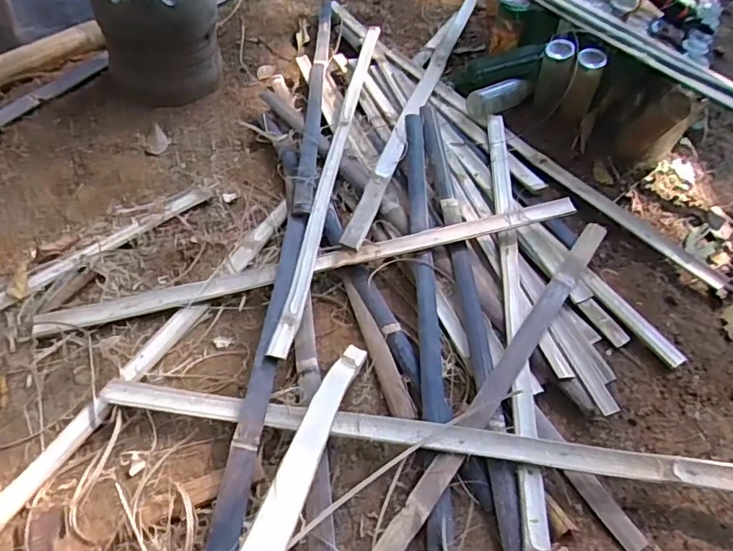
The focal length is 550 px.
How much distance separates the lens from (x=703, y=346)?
3.008ft

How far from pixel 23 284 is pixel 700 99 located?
1.268m

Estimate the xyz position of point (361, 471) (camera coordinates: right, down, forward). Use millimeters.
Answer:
(-7, 257, 717)

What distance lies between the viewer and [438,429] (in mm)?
719

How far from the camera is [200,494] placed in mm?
644

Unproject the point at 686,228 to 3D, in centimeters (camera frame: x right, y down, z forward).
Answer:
(64.2, -9.4, 109.8)

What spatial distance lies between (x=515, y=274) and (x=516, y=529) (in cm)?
41.0

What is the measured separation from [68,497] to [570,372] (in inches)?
27.17

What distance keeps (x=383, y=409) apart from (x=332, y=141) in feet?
1.890

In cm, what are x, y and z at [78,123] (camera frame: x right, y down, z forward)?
(-59.5, -31.3, 112.6)

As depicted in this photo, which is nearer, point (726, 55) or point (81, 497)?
point (81, 497)

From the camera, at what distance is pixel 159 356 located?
2.578 ft

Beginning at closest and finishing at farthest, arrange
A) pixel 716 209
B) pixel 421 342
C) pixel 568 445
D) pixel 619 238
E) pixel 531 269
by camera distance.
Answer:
pixel 568 445
pixel 421 342
pixel 531 269
pixel 619 238
pixel 716 209

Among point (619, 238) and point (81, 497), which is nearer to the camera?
point (81, 497)

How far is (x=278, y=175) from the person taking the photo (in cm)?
107.9

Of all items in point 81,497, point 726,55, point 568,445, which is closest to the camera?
point 81,497

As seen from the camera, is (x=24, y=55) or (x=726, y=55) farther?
(x=726, y=55)

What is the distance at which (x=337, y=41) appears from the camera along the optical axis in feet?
4.618

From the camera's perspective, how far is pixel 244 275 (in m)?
0.888

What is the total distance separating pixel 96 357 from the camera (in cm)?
78.1

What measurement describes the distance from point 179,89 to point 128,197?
0.298 m

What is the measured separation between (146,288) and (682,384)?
864 millimetres

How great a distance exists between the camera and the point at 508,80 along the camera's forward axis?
1198 mm
